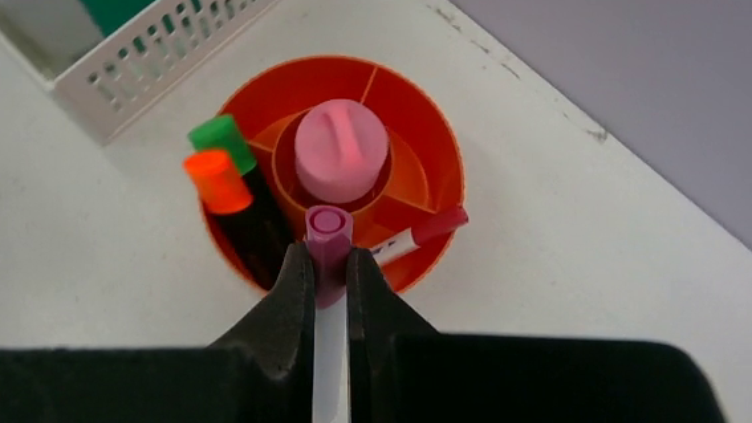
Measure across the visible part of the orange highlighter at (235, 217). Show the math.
True span ≈ 2.3 cm
Edges: (221, 228), (256, 203)
Span in pixels = sqrt((256 - 221)^2 + (228 - 203)^2) = 43 px
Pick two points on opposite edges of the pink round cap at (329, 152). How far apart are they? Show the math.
True span ≈ 4.1 cm
Edges: (295, 152), (387, 152)
Span in pixels = 387 - 295 = 92 px
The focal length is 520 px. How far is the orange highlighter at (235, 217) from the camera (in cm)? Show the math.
Distance = focal length * true span / span in pixels = 520 * 2.3 / 43 = 27.8 cm
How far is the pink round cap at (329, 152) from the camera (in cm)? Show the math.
Distance = focal length * true span / span in pixels = 520 * 4.1 / 92 = 23.2 cm
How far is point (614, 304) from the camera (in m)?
0.37
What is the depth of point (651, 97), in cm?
35.2
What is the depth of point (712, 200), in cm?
37.6
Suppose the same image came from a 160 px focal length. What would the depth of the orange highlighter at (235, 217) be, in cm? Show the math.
Distance = focal length * true span / span in pixels = 160 * 2.3 / 43 = 8.6 cm
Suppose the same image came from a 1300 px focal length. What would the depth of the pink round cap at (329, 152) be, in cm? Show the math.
Distance = focal length * true span / span in pixels = 1300 * 4.1 / 92 = 57.9 cm
